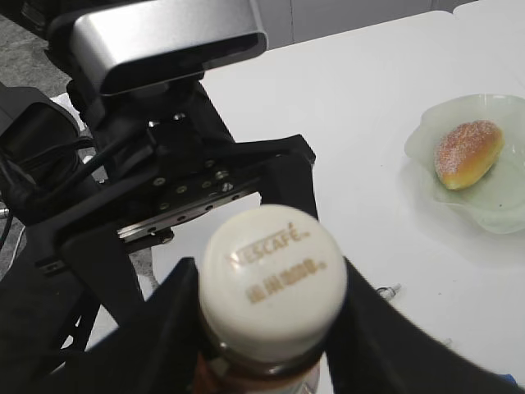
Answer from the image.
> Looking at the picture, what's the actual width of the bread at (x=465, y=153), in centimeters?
I'd say 6.9 centimeters.
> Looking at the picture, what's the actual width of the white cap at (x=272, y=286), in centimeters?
I'd say 3.1 centimeters.
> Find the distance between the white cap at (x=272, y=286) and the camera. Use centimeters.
Around 8.4 centimeters.
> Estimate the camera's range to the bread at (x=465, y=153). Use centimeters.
About 52.9 centimeters.
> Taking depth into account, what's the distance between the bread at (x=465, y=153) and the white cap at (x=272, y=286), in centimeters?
Roughly 52.0 centimeters in a straight line.
